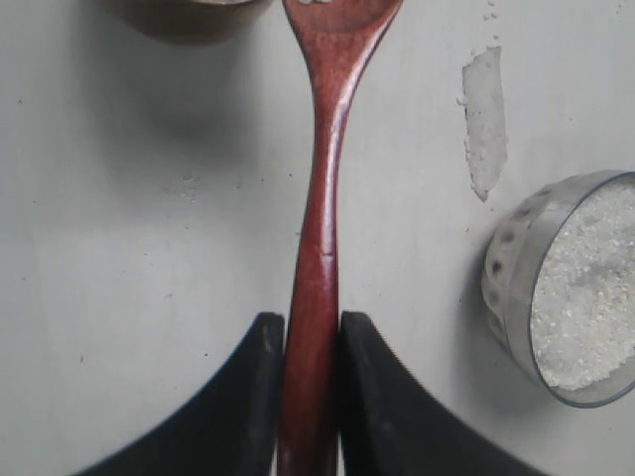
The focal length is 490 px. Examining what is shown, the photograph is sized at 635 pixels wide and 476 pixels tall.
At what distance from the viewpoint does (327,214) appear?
0.11 m

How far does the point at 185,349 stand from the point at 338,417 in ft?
0.52

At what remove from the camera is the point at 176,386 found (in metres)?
0.25

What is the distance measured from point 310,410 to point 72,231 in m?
0.16

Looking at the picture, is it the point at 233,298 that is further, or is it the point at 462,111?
the point at 462,111

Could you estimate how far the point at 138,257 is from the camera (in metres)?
0.23

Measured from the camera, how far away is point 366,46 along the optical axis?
0.13 meters

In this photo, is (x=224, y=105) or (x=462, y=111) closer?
(x=224, y=105)

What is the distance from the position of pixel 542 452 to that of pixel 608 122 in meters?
0.25

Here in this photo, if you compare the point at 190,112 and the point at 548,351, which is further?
the point at 548,351

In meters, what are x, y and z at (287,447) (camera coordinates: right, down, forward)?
(-0.005, 0.044, 0.093)

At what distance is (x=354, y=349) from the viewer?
0.316 feet

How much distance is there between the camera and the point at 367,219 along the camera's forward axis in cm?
27.8

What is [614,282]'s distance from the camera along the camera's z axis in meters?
0.31

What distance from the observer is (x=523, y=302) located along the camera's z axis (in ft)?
0.83

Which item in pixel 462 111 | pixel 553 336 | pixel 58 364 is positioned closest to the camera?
pixel 58 364

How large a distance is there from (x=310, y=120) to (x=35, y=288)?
149 mm

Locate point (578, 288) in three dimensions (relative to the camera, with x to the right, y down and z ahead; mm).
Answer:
(156, 42, 293)

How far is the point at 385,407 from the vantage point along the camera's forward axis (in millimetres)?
77

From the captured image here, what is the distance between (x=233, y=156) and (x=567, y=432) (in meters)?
0.34

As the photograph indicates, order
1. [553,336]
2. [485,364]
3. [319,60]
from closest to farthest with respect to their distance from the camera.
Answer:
[319,60] < [553,336] < [485,364]

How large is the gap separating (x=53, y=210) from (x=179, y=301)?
0.07m

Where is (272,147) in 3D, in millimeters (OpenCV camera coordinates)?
(-22, -36, 247)
